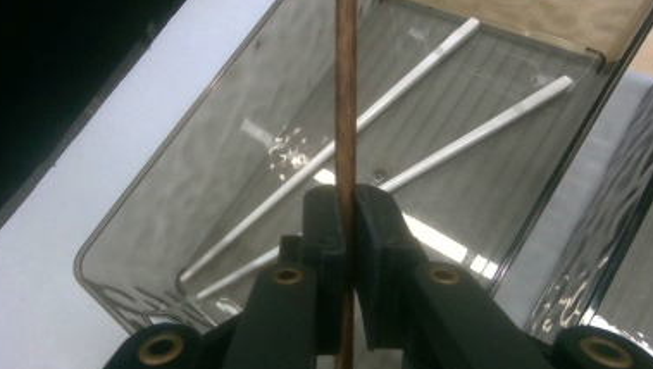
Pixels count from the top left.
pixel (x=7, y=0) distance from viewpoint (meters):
0.851
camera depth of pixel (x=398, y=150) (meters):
0.230
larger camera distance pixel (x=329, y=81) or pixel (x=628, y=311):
pixel (x=329, y=81)
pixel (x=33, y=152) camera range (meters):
1.110
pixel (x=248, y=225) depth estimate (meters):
0.233
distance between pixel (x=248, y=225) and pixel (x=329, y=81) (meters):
0.113
